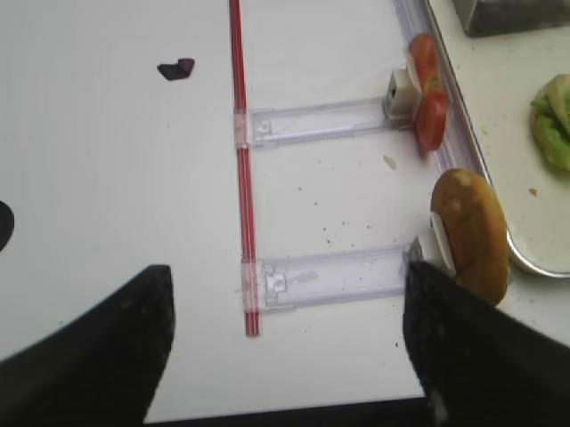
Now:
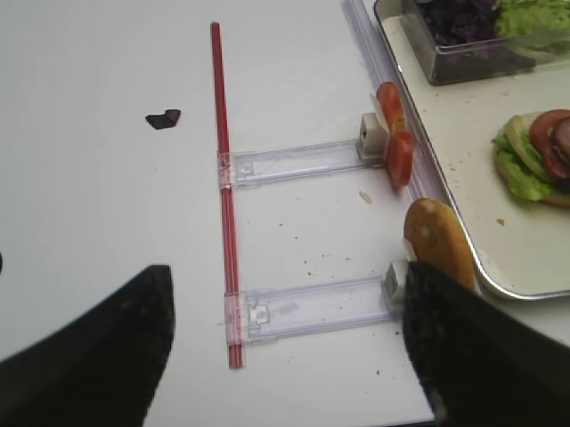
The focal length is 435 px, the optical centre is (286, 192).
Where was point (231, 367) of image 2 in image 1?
[247, 335]
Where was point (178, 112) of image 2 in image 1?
[192, 62]
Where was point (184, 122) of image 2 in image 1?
[198, 72]
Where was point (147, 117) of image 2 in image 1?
[158, 67]
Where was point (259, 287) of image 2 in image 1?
[277, 255]
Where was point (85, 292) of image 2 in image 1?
[100, 253]
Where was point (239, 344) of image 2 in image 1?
[256, 312]
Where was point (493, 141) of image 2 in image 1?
[533, 104]
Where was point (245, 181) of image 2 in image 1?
[263, 140]
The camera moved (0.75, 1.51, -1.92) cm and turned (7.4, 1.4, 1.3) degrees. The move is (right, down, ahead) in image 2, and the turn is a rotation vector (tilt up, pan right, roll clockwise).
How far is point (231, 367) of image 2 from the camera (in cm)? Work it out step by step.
Match in image 1: (247, 335)
Lens distortion: small
Corrected for the turn = (247, 335) rotated by (-7.4, -1.4, -1.3) degrees = (238, 402)
Parallax in y = 402 - 367 = 35 px
Pixels from centre = 402 - 192 = 210 px
Depth = (focal length · move down - pixels from centre · move ahead) / parallax = (435 · 1.51 - 210 · (-1.92)) / 35 = (656.85 - (-403.2)) / 35 = 1060.05 / 35 = 30.3 cm
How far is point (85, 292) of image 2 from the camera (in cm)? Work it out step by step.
Match in image 1: (100, 253)
Lens distortion: small
Corrected for the turn = (100, 253) rotated by (-7.4, -1.4, -1.3) degrees = (84, 317)
Parallax in y = 317 - 292 = 25 px
Pixels from centre = 317 - 192 = 125 px
Depth = (focal length · move down - pixels from centre · move ahead) / parallax = (435 · 1.51 - 125 · (-1.92)) / 25 = (656.85 - (-240)) / 25 = 896.85 / 25 = 35.9 cm
